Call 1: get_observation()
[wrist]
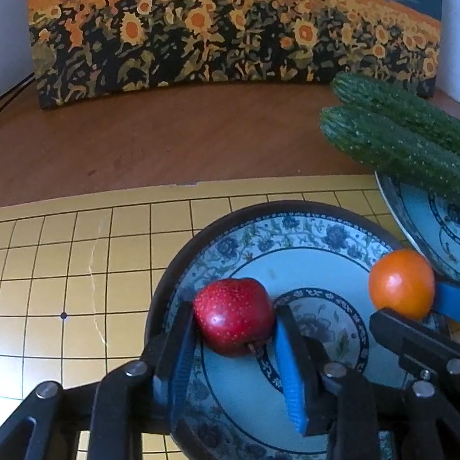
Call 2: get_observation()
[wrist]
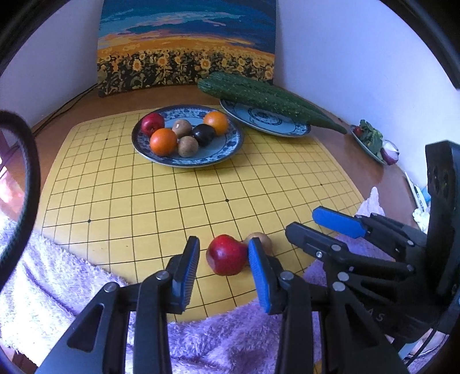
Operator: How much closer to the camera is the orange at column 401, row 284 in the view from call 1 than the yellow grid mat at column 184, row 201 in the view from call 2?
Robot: 5.6 cm
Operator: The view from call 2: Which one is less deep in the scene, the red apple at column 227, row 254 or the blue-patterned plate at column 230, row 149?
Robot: the red apple
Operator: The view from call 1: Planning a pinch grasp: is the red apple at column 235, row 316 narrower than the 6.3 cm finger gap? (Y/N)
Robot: Y
